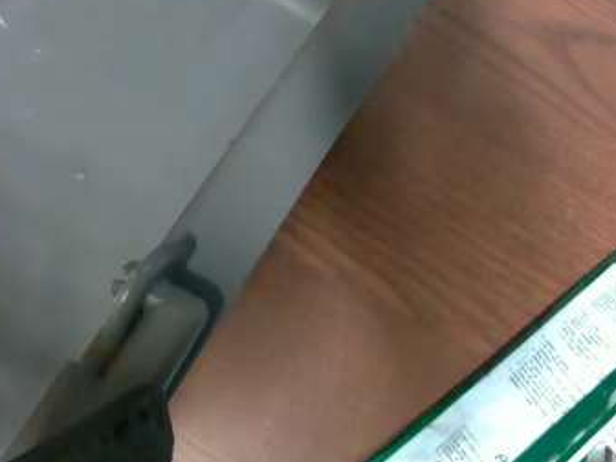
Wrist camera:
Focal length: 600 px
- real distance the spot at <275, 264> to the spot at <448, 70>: 19 centimeters
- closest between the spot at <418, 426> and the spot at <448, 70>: The spot at <418, 426>
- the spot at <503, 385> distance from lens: 36 centimeters
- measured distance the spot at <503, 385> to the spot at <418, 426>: 6 centimeters
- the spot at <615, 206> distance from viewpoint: 41 centimeters
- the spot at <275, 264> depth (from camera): 39 centimeters
